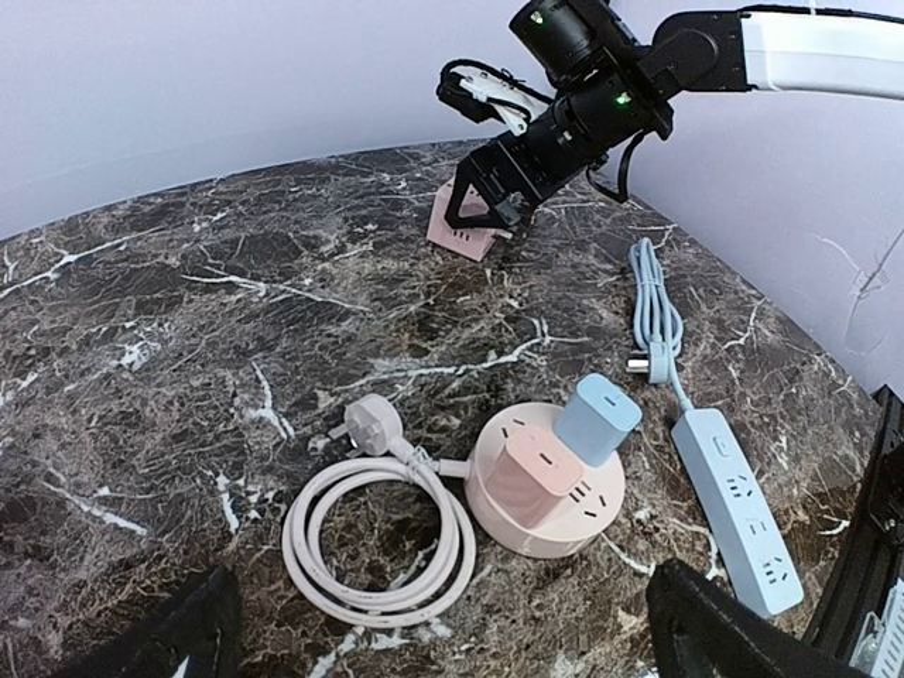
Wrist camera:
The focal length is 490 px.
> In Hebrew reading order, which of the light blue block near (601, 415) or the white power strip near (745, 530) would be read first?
the white power strip
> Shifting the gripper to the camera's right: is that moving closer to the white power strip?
yes
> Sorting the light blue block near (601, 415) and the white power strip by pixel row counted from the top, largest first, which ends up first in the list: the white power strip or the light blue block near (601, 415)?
the white power strip
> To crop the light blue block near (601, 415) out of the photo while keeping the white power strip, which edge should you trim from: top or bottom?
top
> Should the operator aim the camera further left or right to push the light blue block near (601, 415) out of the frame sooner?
left
